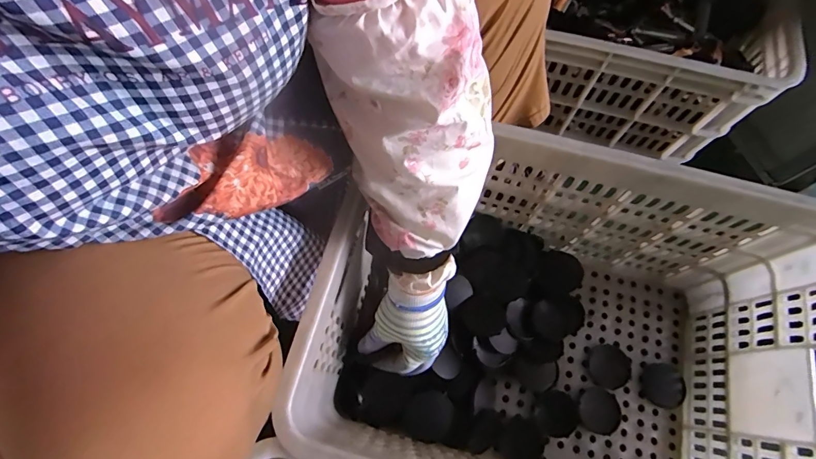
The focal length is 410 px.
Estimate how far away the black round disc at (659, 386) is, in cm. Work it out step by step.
Endpoints: (639, 386), (685, 386)
Real size ≈ 7.0 cm
Size in the image = 685 - 639 = 46 px
Distance = focal length · real size / size in the image = 410 · 7.0 / 46 = 62.4 cm
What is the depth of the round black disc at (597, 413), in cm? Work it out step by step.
Endpoints: (599, 387), (599, 434)
Real size ≈ 7.0 cm
Size in the image = 434 - 387 = 47 px
Distance = focal length · real size / size in the image = 410 · 7.0 / 47 = 61.1 cm
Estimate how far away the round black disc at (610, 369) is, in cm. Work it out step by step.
Endpoints: (583, 363), (631, 363)
Real size ≈ 7.1 cm
Size in the image = 631 - 583 = 48 px
Distance = focal length · real size / size in the image = 410 · 7.1 / 48 = 60.6 cm
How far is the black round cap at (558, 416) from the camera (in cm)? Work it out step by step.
Endpoints: (555, 389), (555, 437)
Real size ≈ 7.0 cm
Size in the image = 437 - 389 = 48 px
Distance = focal length · real size / size in the image = 410 · 7.0 / 48 = 59.8 cm
